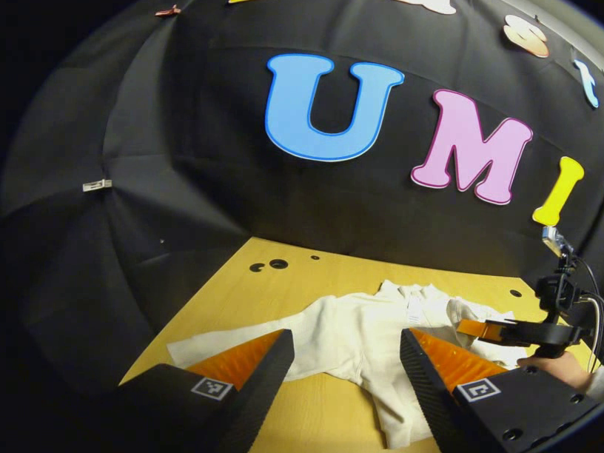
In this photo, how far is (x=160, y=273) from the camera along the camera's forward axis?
64.2 centimetres

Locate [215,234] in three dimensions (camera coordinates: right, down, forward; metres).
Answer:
(-0.292, 0.029, 0.762)

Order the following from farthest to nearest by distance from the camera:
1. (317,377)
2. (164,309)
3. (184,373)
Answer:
(164,309) > (317,377) > (184,373)

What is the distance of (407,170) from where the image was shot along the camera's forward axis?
21.91 inches

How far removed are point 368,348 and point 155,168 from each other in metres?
0.746

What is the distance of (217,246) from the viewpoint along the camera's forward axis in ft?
2.549

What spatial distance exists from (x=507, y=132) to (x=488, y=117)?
8.0cm

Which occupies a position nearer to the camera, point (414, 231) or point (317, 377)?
point (317, 377)

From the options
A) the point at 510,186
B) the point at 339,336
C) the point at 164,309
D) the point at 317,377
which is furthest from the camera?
the point at 164,309

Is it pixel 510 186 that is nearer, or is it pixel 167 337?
pixel 167 337

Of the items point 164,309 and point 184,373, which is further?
point 164,309

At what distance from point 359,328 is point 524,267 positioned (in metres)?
0.774

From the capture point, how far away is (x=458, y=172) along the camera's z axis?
522 mm

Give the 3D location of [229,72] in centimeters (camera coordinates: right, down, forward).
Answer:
(-21.7, -44.8, 47.6)

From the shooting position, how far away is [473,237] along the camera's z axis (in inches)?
24.03

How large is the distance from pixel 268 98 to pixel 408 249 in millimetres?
643

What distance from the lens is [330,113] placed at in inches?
20.12

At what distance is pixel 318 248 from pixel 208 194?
1.323 ft

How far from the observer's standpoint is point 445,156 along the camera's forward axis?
0.511m

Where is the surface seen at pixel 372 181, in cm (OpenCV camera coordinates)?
(18.3, -13.5, 59.2)

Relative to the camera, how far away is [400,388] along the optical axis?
0.908 ft

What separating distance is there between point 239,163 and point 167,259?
1.311 feet

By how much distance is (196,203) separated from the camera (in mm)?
698
